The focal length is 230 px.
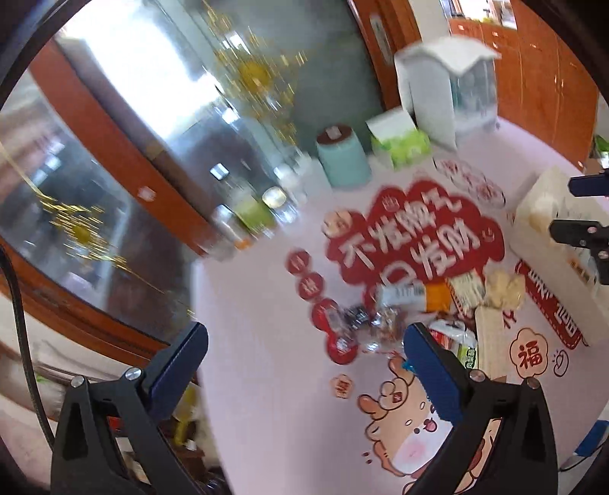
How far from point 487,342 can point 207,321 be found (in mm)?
549

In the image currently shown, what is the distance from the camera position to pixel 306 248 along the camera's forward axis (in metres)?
0.501

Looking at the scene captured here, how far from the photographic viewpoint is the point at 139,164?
0.399 metres

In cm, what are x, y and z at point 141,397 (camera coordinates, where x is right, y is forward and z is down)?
(-5.4, 5.4, 4.7)

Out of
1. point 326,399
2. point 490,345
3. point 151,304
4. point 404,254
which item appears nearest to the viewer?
point 490,345

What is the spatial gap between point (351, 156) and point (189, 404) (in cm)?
136.5

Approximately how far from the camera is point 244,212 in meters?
0.502

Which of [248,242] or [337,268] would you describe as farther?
[248,242]

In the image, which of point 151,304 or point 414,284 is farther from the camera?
point 151,304

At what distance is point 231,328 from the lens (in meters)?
0.463

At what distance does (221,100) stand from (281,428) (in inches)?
25.36

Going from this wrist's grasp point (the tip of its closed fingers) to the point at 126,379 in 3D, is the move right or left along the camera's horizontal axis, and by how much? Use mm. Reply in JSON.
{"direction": "left", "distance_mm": 62}

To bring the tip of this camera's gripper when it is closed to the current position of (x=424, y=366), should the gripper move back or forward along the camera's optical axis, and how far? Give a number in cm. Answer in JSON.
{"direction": "back", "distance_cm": 4.7}

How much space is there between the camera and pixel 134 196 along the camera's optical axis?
0.437 m

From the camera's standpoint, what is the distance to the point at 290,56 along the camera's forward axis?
37.7 centimetres

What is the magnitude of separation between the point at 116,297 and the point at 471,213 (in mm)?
1093

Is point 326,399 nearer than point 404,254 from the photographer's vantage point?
Yes

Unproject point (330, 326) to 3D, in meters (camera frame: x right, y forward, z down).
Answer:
(0.046, 0.386, 0.118)

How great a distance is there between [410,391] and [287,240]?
401 mm

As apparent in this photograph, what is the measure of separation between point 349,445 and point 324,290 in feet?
0.912

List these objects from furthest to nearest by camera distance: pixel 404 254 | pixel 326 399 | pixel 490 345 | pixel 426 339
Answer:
pixel 404 254 → pixel 326 399 → pixel 490 345 → pixel 426 339

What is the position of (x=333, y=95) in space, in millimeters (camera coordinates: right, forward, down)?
(76, 478, -406)

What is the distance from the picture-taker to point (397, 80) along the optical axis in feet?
1.501

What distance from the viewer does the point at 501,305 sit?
259mm

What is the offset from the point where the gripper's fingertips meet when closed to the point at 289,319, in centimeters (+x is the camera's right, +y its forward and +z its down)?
(-2.4, 29.3, 8.0)

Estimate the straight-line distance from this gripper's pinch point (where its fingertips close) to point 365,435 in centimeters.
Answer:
27.8

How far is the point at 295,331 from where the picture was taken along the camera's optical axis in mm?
406
